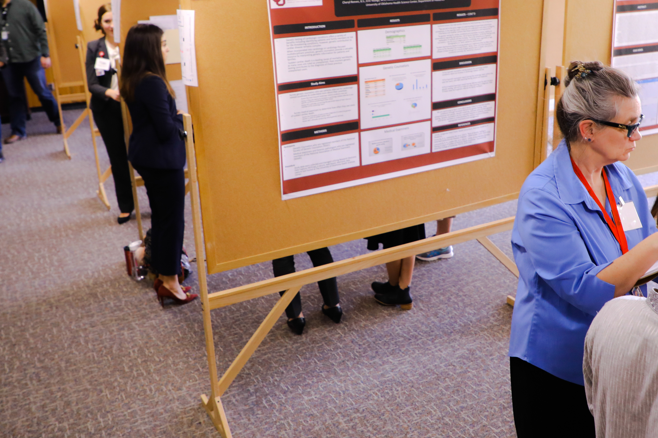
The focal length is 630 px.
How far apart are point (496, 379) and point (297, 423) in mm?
929

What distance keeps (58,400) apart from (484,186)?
218cm

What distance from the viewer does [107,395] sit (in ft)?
10.1

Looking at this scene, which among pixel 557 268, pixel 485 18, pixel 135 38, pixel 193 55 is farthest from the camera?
pixel 135 38

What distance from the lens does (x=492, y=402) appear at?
9.12 feet

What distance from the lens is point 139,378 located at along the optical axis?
3186 mm

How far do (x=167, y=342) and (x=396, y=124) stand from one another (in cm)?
177

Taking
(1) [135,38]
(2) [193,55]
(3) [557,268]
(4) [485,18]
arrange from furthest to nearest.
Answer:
(1) [135,38] → (4) [485,18] → (2) [193,55] → (3) [557,268]

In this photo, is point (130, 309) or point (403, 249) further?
point (130, 309)

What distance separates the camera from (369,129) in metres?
2.54

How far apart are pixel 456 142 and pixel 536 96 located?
0.49 meters

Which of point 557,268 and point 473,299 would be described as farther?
point 473,299

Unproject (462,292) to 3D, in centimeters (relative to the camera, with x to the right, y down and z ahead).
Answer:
(80, 44, 376)

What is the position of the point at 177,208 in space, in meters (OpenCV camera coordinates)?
(-0.86, -0.07, 3.71)

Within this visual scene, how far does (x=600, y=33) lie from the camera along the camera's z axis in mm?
2706

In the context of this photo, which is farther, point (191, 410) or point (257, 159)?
point (191, 410)

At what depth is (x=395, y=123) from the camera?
2588 mm

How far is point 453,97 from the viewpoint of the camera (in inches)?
105

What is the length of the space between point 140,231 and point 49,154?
11.5 ft

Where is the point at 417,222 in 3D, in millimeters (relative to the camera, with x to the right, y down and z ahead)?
(395, 16, 2780)

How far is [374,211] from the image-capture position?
2.69 m

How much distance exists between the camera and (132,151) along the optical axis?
360 cm

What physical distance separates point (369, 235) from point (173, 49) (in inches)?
82.3
